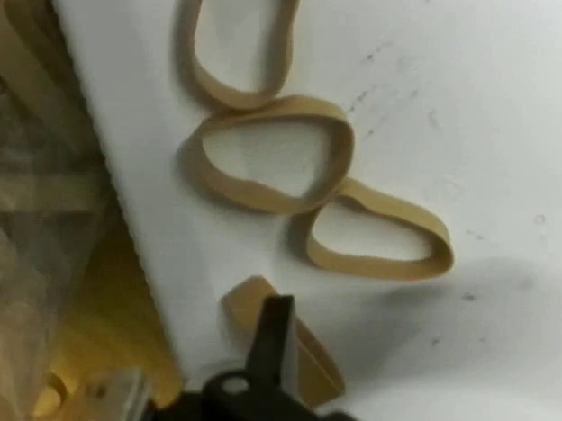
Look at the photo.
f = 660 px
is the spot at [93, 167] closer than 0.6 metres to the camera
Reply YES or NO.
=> YES
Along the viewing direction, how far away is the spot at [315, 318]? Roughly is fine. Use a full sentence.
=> Relative to the camera, the spot at [315, 318] sits at a depth of 0.24 metres.
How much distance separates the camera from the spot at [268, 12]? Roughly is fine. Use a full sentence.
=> From the look of it, the spot at [268, 12] is 0.19 metres from the camera.
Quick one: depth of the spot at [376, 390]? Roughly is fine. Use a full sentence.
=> The range from the camera to the spot at [376, 390] is 0.25 metres.
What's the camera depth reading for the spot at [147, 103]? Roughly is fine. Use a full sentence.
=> From the lens, the spot at [147, 103] is about 0.21 metres away.
